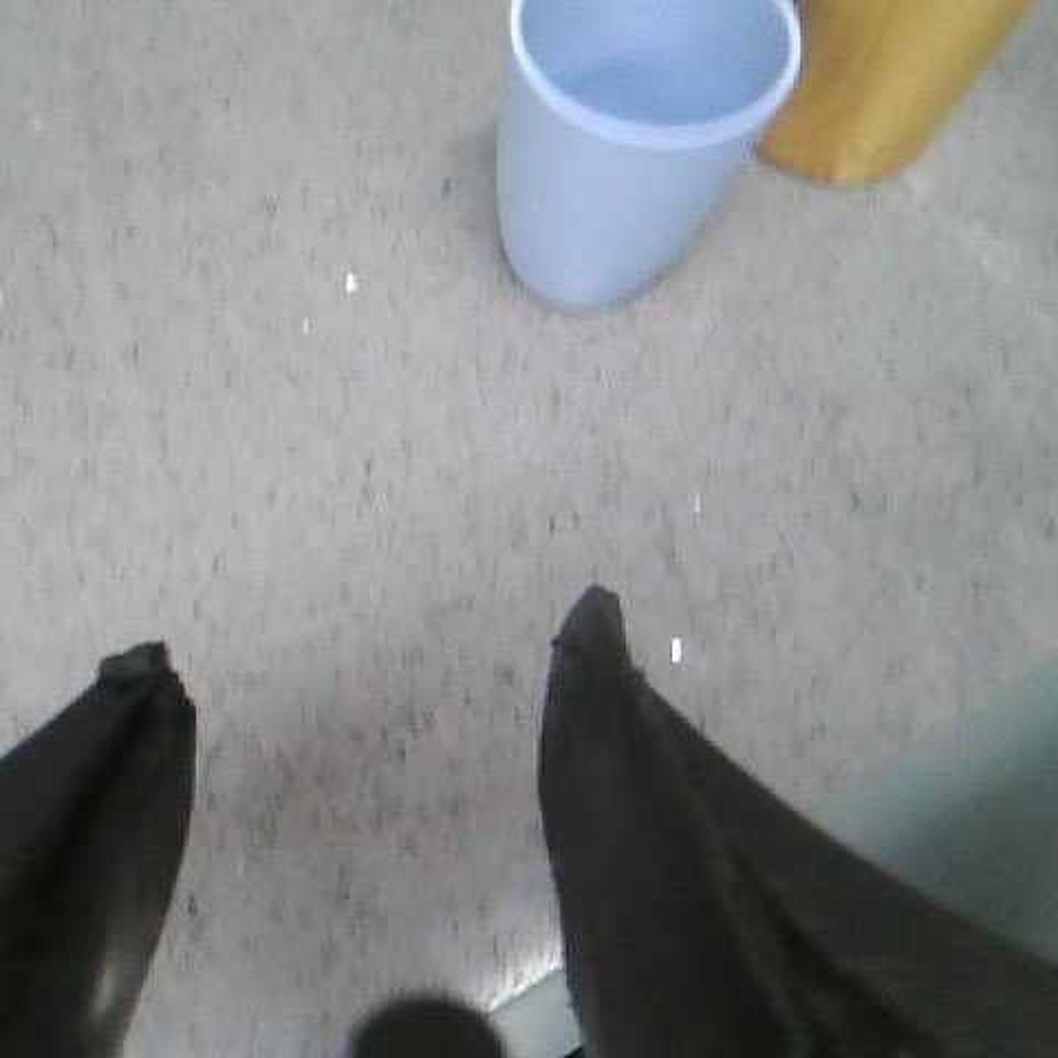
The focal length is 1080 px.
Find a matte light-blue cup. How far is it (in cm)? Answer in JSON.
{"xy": [640, 100], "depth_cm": 35.2}
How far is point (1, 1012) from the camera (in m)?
0.070
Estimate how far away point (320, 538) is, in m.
0.342
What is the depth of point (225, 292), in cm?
37.9
